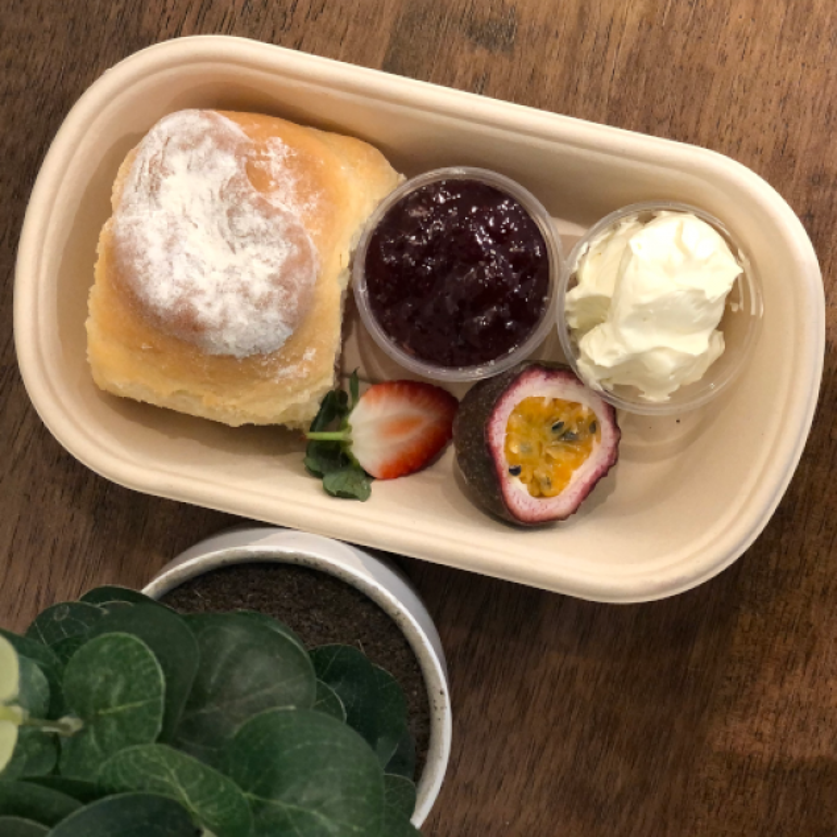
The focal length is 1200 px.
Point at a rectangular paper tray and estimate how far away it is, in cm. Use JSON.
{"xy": [430, 512], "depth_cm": 36.1}
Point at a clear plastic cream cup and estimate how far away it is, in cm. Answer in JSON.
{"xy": [730, 322], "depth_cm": 36.2}
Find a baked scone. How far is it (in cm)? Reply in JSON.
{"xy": [230, 266], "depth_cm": 34.5}
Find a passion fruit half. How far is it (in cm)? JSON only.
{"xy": [534, 442], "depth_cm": 36.3}
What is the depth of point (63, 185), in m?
0.349
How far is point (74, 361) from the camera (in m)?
0.362
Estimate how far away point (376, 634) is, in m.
0.344
